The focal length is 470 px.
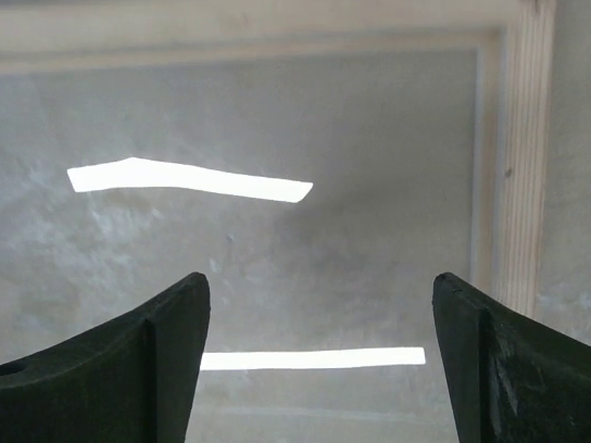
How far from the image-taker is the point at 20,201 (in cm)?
20.6

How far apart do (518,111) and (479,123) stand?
1.4 cm

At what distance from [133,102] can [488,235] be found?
0.149 m

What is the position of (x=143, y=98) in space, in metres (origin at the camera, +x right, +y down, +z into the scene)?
(-0.059, -0.048, 0.189)

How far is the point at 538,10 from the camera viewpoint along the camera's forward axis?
6.34 inches

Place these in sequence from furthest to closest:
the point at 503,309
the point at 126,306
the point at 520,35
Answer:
the point at 126,306 > the point at 520,35 > the point at 503,309

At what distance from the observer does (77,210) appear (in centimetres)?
20.3

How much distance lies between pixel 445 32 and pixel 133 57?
4.63 inches

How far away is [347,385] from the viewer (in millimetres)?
203

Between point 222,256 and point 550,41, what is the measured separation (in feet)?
0.487

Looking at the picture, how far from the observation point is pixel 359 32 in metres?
0.172

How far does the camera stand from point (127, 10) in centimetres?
18.1

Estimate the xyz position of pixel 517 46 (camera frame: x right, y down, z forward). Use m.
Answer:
(0.080, -0.063, 0.165)

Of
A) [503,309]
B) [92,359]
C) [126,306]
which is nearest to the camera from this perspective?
[92,359]

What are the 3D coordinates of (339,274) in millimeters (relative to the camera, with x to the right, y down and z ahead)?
(18, 22, 193)

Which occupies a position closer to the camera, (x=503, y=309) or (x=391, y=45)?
(x=503, y=309)

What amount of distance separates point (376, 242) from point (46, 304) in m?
0.149

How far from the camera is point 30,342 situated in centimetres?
22.0

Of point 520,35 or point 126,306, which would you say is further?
point 126,306

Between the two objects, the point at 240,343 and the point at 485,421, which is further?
the point at 240,343

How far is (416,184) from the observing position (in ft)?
0.592

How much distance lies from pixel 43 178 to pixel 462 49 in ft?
0.570

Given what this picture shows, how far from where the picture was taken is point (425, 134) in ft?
0.578
